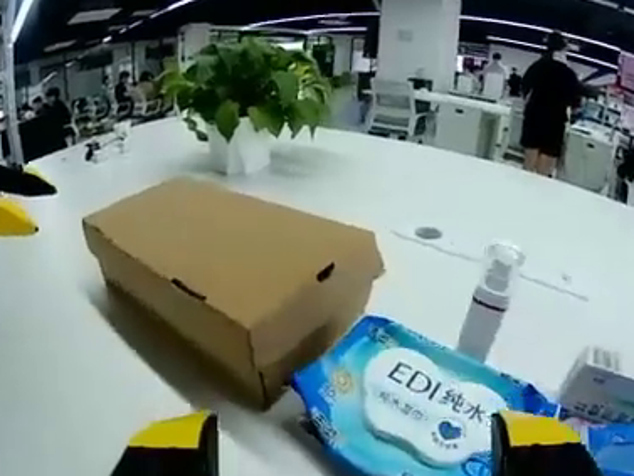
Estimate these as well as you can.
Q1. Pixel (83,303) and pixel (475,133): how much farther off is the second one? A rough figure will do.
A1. ~242 cm

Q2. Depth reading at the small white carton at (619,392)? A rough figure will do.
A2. ~17 cm

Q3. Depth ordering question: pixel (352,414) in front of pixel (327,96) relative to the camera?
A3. Yes

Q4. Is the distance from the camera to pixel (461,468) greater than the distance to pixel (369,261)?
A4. No

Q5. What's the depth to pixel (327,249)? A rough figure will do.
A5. ~28 cm

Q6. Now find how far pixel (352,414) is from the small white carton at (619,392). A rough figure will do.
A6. ~21 cm

